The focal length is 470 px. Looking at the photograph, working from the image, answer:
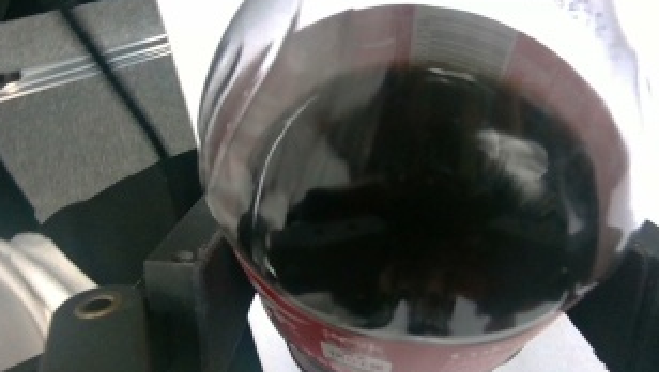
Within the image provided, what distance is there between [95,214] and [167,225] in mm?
62

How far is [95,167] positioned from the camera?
3.891ft

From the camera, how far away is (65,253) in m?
0.345

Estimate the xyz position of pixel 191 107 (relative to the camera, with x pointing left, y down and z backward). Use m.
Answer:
(0.082, -0.047, -0.283)

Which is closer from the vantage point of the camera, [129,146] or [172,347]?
[172,347]

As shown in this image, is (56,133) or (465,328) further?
(56,133)

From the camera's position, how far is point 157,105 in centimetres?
127.2

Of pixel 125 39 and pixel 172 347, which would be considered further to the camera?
pixel 125 39

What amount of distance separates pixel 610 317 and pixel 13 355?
0.243m

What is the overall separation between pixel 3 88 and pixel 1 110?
3.45 inches

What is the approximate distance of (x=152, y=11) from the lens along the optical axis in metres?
1.499

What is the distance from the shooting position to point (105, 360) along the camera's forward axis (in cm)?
5.9

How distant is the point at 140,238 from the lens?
0.349 meters

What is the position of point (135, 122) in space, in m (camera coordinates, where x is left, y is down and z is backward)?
(0.504, -0.166, -1.248)

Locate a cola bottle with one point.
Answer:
(420, 206)

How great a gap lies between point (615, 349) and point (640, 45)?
0.849 ft

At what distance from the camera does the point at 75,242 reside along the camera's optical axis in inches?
13.78

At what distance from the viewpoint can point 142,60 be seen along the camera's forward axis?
1.378m
